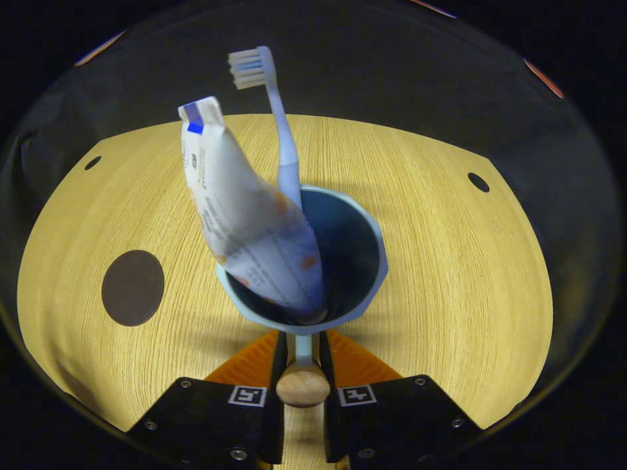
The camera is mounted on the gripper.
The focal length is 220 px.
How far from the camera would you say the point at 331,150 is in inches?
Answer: about 12.2 inches
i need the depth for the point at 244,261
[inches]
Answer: about 2.9 inches
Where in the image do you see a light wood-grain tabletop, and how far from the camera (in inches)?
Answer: 458,261, 9.0 inches
